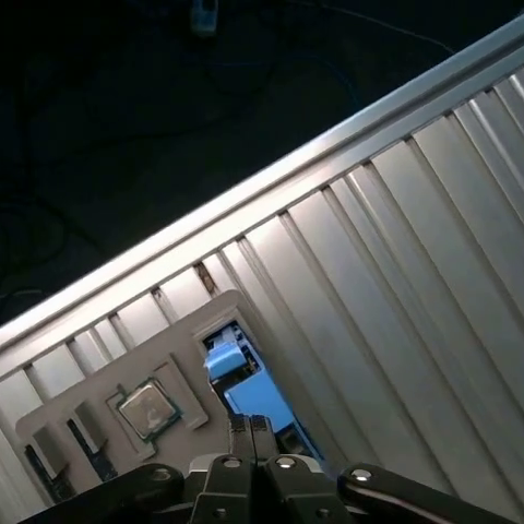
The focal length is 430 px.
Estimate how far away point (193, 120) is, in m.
1.16
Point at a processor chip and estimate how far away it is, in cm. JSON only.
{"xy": [146, 408], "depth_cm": 32.2}
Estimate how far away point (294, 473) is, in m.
0.11
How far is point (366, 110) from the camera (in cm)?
34.7
